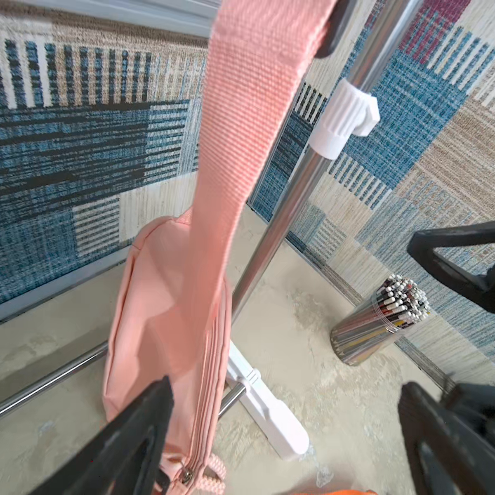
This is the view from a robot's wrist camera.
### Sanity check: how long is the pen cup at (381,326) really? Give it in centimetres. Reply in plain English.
At its longest, the pen cup at (381,326) measures roughly 20.8 centimetres.

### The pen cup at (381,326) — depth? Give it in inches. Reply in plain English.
Relative to the camera, the pen cup at (381,326) sits at a depth of 18.8 inches.

